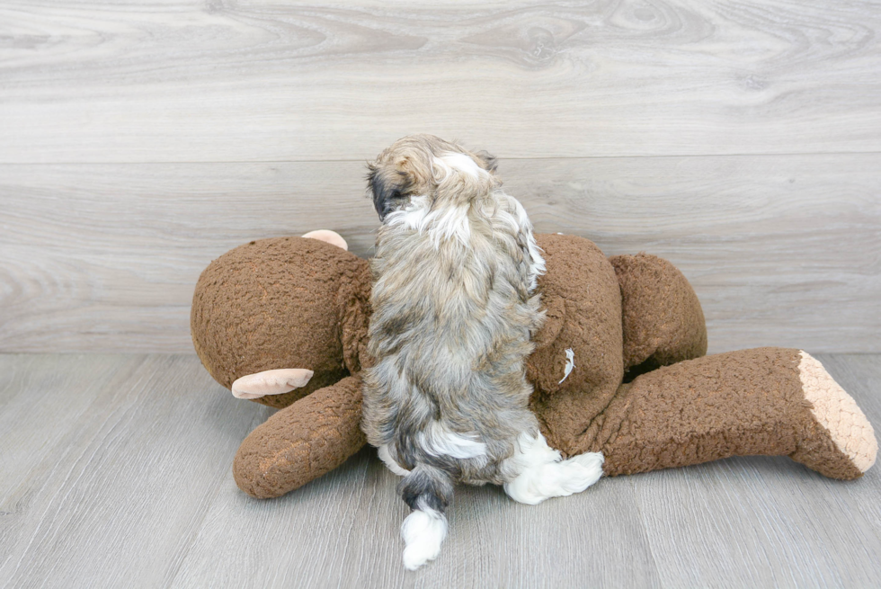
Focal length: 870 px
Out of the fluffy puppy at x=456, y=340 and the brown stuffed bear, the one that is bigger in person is the brown stuffed bear.
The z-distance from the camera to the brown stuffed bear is 67 cm.
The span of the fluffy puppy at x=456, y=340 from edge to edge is 12 cm.
